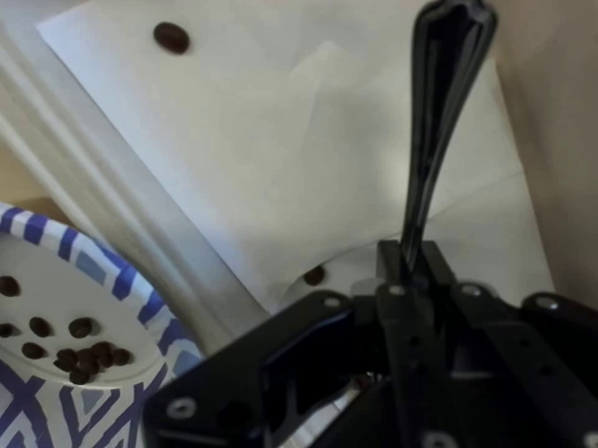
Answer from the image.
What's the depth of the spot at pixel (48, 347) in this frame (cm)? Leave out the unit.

23.0

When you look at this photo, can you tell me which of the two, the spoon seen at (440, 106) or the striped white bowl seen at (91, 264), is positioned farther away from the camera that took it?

striped white bowl

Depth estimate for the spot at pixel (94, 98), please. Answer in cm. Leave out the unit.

16.9

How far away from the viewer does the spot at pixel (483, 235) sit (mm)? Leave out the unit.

179

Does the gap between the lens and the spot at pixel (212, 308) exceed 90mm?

Yes.

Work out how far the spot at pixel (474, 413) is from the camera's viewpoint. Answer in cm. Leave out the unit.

8.4

